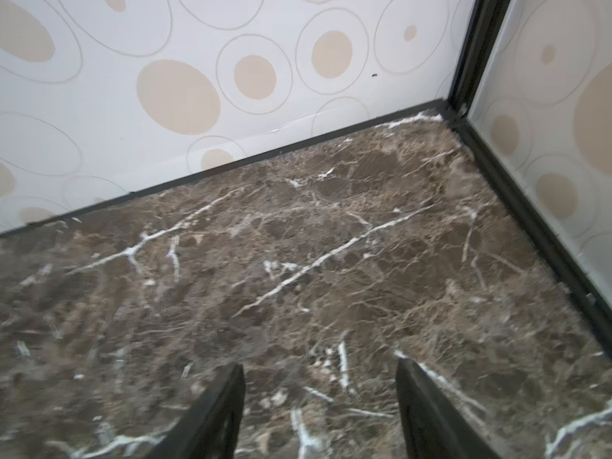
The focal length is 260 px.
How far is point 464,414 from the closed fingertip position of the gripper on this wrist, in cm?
20.6

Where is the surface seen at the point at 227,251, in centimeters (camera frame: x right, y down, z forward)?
(-10.0, 2.6, 33.8)

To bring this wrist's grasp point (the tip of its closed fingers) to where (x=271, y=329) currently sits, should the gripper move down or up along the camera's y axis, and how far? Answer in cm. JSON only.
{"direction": "down", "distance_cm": 5.2}

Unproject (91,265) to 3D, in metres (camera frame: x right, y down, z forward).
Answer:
(-0.293, 0.046, 0.371)

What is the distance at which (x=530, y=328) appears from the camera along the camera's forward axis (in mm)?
232

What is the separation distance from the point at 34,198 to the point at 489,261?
682 millimetres

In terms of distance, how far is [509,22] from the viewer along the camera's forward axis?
304mm

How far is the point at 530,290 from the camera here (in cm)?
24.5

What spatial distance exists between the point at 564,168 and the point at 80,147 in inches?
25.80

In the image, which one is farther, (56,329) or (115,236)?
(115,236)

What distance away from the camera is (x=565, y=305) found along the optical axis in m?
0.23

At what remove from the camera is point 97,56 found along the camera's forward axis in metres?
0.32

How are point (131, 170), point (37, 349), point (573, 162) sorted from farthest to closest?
point (131, 170) > point (37, 349) > point (573, 162)

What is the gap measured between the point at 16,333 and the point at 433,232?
530 mm

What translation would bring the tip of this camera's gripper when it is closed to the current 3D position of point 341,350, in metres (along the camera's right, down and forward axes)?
(0.032, 0.065, 0.164)

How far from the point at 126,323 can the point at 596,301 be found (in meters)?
0.51

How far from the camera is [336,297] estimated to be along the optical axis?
0.928 feet

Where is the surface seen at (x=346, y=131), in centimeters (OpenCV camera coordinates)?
(6.3, -14.1, 39.1)

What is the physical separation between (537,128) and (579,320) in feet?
0.71

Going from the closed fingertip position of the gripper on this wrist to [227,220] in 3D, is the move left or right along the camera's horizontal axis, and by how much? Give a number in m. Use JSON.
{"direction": "left", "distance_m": 0.112}

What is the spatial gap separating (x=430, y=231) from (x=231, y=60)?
12.85 inches

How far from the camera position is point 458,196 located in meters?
0.30

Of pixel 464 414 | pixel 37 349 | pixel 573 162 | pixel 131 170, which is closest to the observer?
pixel 464 414

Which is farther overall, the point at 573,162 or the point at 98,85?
the point at 98,85

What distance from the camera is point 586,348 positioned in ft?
0.71

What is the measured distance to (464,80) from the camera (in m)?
0.38

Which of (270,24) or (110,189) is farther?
(110,189)
